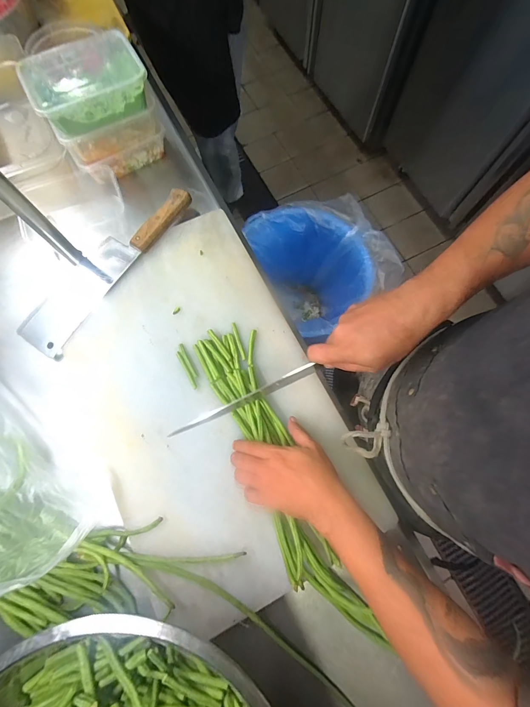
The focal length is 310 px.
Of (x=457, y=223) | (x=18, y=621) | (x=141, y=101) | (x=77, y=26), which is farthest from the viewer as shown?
(x=457, y=223)

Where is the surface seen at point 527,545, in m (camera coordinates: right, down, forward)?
(0.173, 0.126, 0.202)

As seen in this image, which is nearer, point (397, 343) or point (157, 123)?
point (397, 343)

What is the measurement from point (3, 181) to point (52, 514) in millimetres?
428

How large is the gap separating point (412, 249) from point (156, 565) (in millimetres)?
1785

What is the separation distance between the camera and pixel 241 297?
1.718 feet

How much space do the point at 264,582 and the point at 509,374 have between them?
0.383 metres

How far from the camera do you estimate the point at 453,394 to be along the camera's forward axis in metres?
0.280

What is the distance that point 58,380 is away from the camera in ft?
1.630

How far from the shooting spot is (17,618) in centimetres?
38.2

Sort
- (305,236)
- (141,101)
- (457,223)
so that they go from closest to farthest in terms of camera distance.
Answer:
(141,101) < (305,236) < (457,223)

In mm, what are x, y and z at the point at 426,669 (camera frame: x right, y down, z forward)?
(142, 277, 269)

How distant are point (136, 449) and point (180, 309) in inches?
9.03

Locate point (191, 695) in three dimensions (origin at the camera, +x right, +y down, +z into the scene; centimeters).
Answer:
(-7.5, 35.0, 31.4)

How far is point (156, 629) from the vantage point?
0.965ft

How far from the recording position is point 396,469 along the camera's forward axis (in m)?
0.368

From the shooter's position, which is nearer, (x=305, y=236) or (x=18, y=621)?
(x=18, y=621)

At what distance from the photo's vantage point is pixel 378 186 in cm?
167.4

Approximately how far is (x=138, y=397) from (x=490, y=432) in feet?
1.474

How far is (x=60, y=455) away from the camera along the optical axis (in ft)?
1.522

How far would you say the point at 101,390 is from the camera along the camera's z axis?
19.37 inches

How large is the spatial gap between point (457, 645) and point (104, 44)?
886mm

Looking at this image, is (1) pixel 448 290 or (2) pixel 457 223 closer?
(1) pixel 448 290
